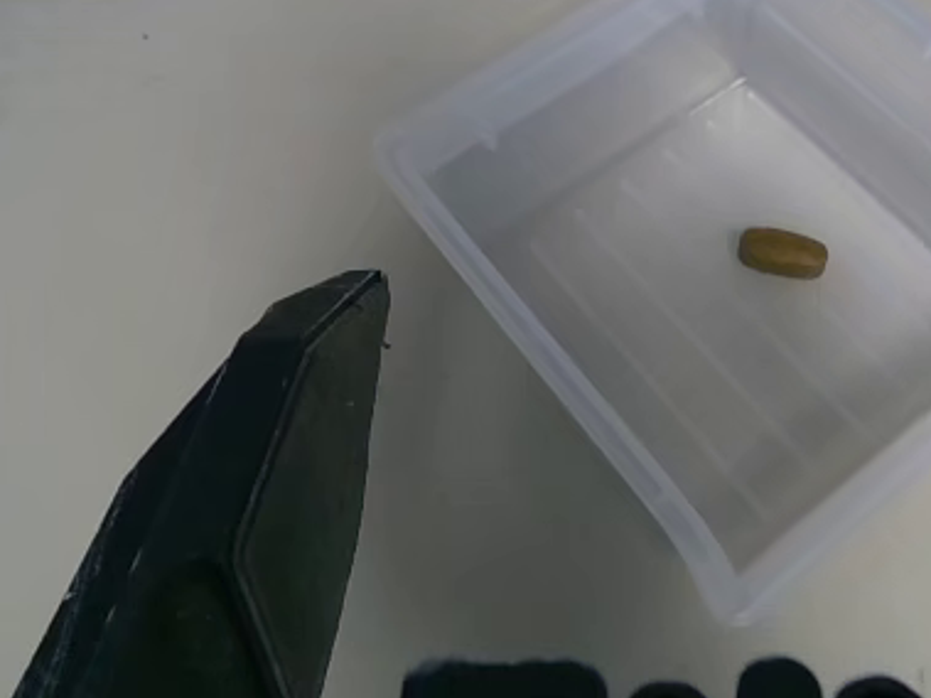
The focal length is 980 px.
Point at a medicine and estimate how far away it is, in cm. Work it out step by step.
Pixel: (782, 251)
Endpoints: (737, 245), (826, 260)
Apparent size = √((826 − 737)² + (260 − 245)²) = 90 px
Actual size ≈ 1.9 cm
Distance from the camera = focal length × actual size / apparent size = 980 × 1.9 / 90 = 20.7 cm
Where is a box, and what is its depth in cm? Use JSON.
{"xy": [561, 126], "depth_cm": 23.6}
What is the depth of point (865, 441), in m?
0.193
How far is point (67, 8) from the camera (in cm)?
27.9
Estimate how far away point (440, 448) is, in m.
0.200
